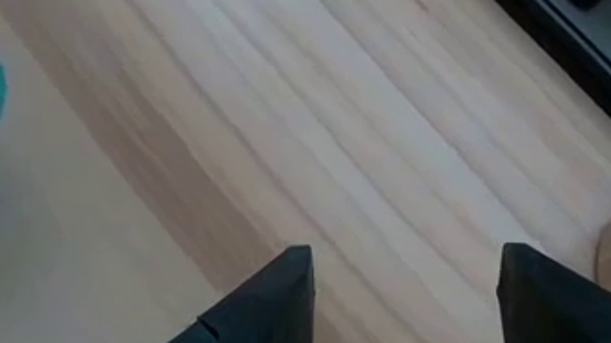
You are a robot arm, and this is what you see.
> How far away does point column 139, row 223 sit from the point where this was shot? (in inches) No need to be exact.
Approximately 8 in.
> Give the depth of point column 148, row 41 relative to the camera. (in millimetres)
Close to 258 mm.
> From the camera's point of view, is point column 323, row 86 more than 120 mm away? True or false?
True.
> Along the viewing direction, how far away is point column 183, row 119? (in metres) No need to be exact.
Approximately 0.24 m.
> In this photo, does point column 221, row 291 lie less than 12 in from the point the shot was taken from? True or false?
True.
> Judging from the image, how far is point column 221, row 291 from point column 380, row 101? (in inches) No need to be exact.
Just about 5 in.
